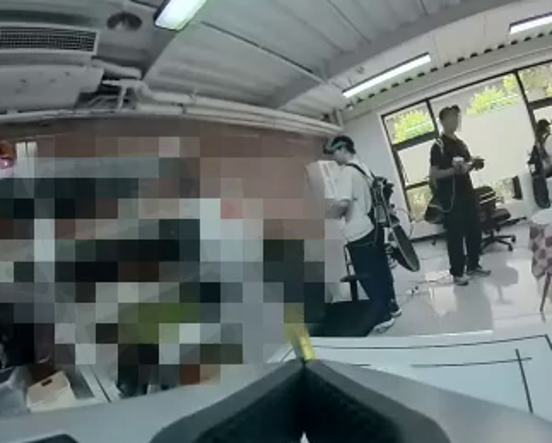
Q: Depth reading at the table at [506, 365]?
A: About 0.38 meters from the camera.
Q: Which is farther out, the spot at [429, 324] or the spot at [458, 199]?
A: The spot at [458, 199] is more distant.
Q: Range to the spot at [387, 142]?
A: It's roughly 4.77 meters from the lens.
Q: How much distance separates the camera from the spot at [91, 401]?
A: Approximately 1.13 meters.
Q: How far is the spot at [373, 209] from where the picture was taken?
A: Estimated at 2.13 meters.
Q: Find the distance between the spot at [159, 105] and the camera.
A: I'd say 2.36 meters.
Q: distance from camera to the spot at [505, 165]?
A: Maybe 3.70 meters.
